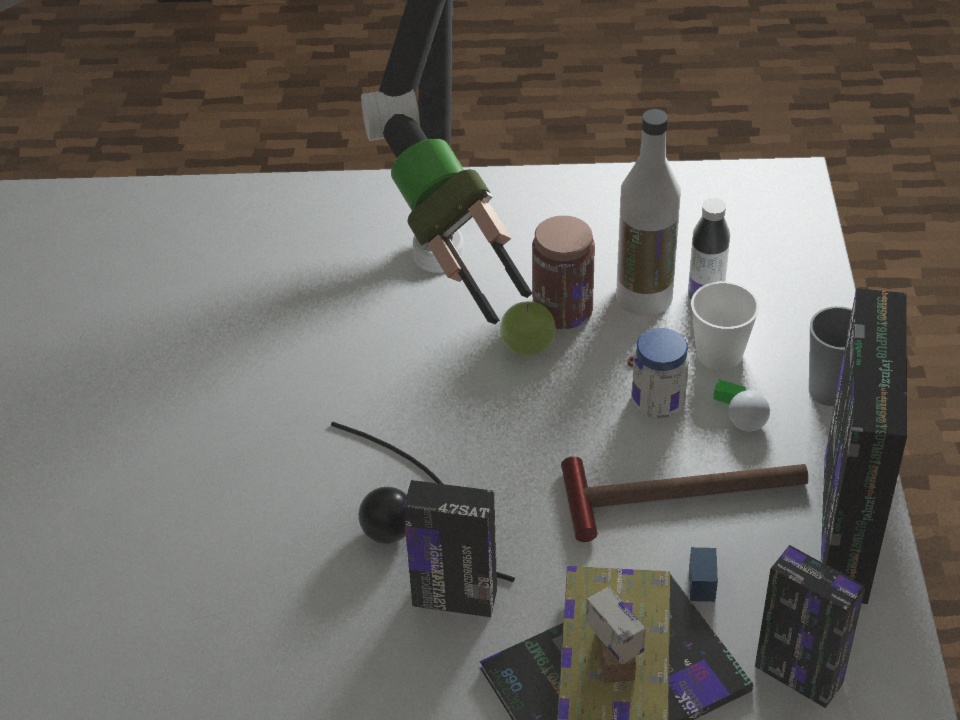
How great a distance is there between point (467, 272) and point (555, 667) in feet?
1.447

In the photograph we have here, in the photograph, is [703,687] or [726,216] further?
[726,216]

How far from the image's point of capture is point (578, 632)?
1.853m

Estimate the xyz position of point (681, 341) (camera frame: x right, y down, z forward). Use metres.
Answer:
(0.245, -0.023, 2.076)

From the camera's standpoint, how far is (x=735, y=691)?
72.18 inches

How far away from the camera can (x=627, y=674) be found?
5.901 ft

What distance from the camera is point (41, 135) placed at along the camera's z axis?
145.39 inches

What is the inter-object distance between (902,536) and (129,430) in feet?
3.117

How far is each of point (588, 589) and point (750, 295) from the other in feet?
1.567

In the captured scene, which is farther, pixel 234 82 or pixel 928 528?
pixel 234 82

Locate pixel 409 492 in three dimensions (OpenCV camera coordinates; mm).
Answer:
(-75, 142, 1822)

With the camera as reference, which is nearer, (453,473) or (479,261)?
(453,473)

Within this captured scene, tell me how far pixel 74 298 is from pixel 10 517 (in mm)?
376

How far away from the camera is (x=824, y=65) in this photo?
12.440 ft

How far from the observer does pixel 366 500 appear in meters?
1.972

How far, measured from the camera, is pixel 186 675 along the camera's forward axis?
188.2 centimetres

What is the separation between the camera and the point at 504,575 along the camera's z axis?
1957 millimetres

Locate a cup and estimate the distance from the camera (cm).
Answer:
(723, 323), 220.1 cm

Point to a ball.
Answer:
(749, 410)
